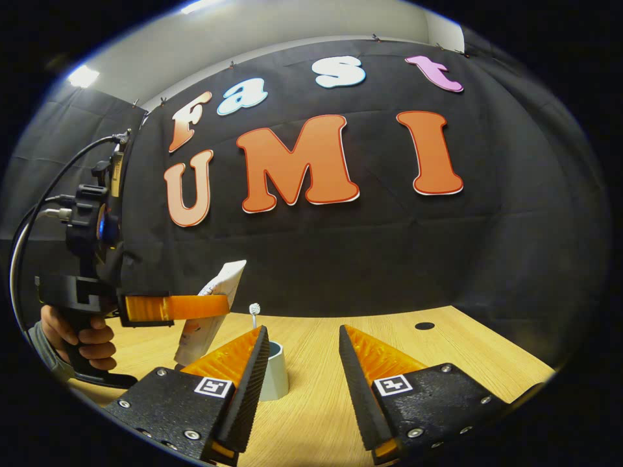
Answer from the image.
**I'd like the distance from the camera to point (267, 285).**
around 65.1cm

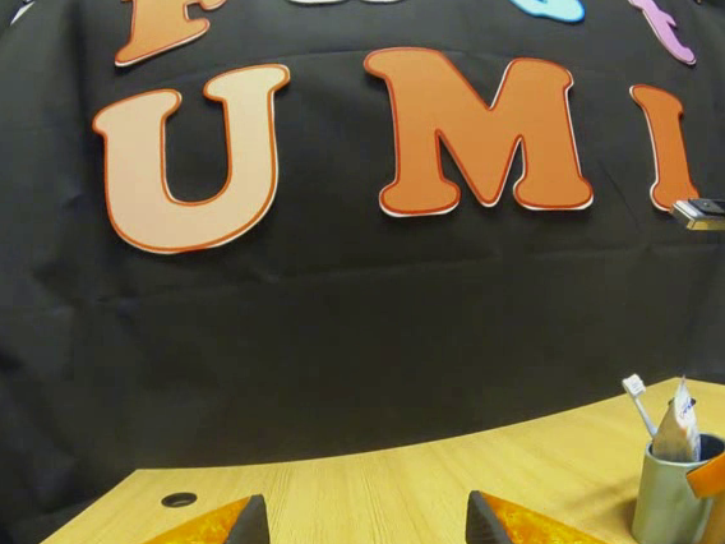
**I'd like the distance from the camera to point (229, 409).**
around 54.8cm

